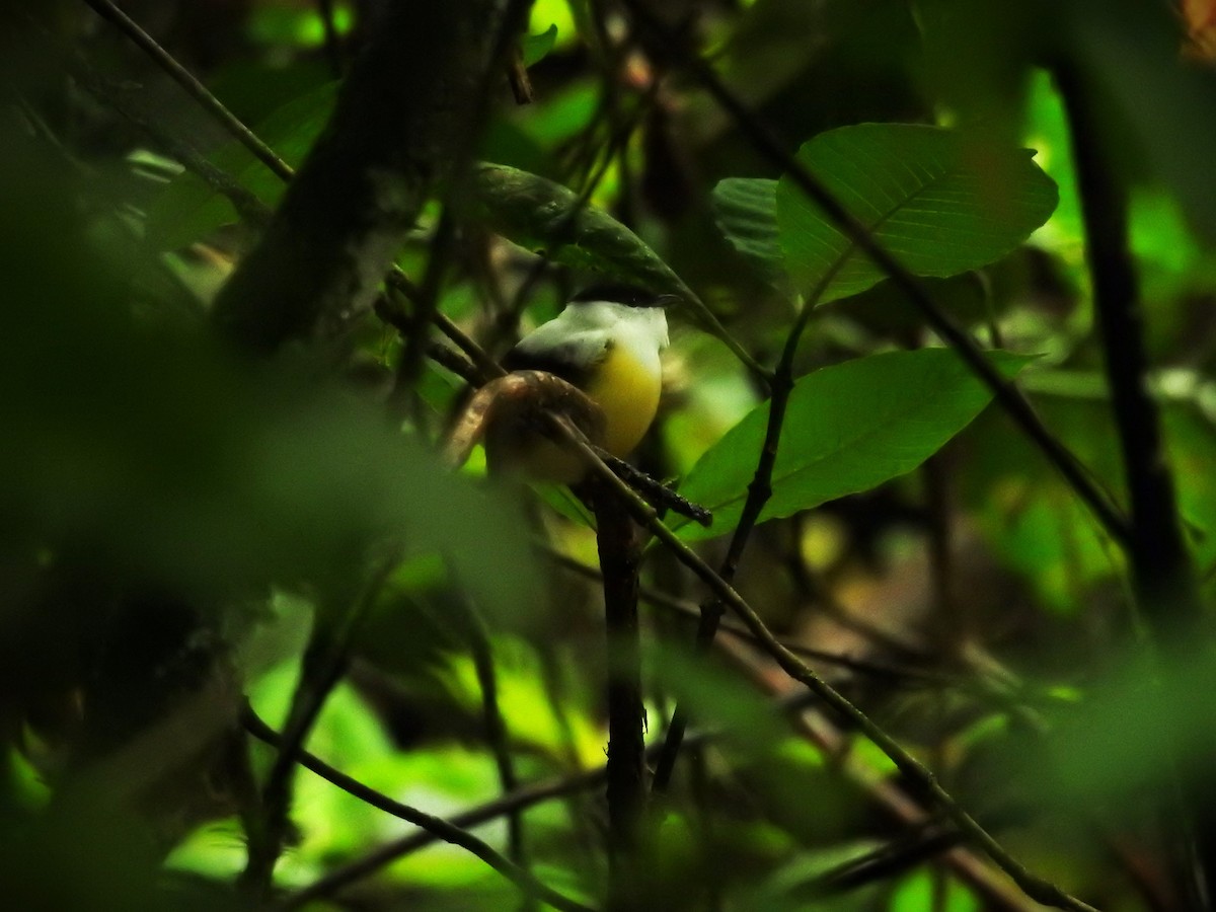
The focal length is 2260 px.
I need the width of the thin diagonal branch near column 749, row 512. 0.6 cm
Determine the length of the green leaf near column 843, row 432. 12.2 cm
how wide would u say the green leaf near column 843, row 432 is 4.1 cm
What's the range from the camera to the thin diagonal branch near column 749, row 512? 69.3 cm
